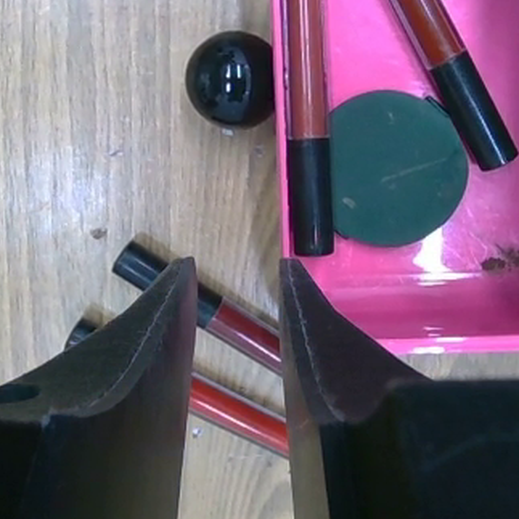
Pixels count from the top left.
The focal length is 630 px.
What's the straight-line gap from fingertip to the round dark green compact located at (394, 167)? 3.2 inches
